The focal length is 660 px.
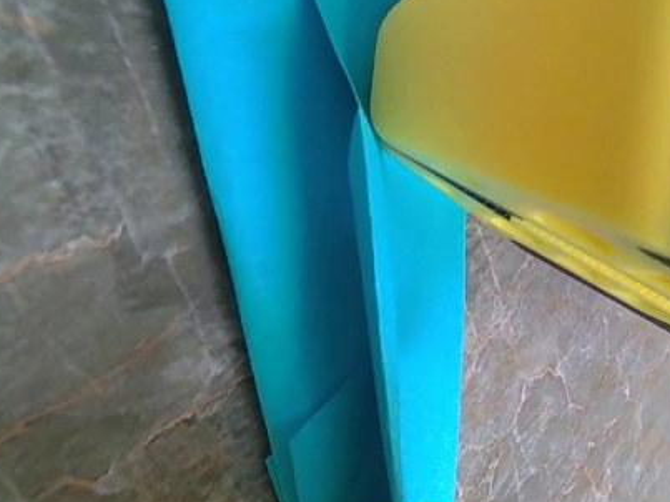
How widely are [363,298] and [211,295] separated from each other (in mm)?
20

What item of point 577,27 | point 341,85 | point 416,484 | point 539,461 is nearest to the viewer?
point 577,27

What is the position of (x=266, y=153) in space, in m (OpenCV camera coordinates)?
(-0.007, -0.010, 0.072)

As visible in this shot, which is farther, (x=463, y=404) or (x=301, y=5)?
(x=463, y=404)

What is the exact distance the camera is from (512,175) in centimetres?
6.2

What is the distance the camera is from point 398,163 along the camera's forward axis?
87 mm

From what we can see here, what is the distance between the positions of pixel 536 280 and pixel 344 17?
72 mm

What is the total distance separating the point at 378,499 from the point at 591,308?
83 millimetres

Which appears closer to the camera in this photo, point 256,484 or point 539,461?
point 256,484

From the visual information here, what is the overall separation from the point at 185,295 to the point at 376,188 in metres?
0.026

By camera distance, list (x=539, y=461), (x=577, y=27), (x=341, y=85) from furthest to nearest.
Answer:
(x=539, y=461) → (x=341, y=85) → (x=577, y=27)

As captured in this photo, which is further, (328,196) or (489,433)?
(489,433)

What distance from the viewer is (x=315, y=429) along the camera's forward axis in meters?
0.081

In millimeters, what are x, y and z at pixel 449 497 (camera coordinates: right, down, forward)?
(19, 41, 105)

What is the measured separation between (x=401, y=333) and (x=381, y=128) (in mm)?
30

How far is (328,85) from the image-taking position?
76 millimetres

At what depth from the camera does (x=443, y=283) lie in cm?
9.7

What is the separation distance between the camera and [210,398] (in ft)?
0.238

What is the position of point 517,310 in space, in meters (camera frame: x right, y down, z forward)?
(0.035, 0.011, 0.123)

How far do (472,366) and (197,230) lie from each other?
2.41 inches

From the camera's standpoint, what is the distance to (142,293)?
66 mm

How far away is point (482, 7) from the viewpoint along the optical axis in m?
0.065

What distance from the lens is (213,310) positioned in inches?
2.84
